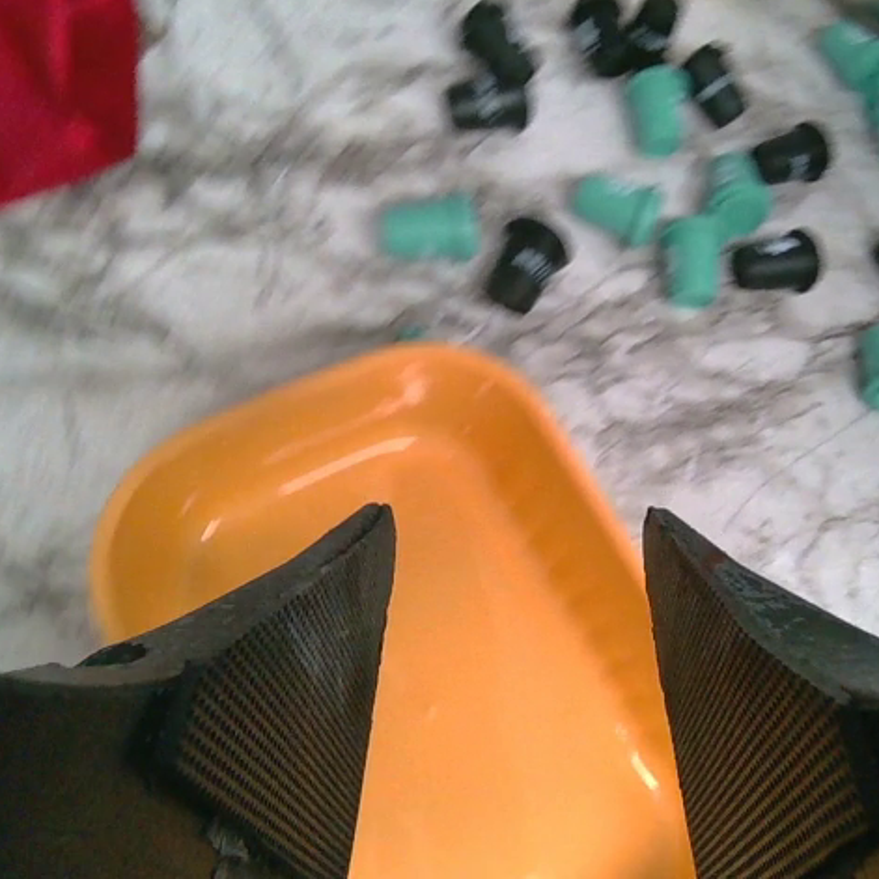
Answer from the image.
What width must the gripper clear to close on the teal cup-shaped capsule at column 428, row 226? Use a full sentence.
A grasp on the teal cup-shaped capsule at column 428, row 226 requires a jaw opening of about 2.7 cm.
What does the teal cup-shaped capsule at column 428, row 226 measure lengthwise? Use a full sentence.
The object referred to as the teal cup-shaped capsule at column 428, row 226 is roughly 4.5 cm long.
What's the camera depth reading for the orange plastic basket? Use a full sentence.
Relative to the camera, the orange plastic basket sits at a depth of 29.1 cm.
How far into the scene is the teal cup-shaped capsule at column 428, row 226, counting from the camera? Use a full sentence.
The teal cup-shaped capsule at column 428, row 226 sits 34.0 cm from the camera.
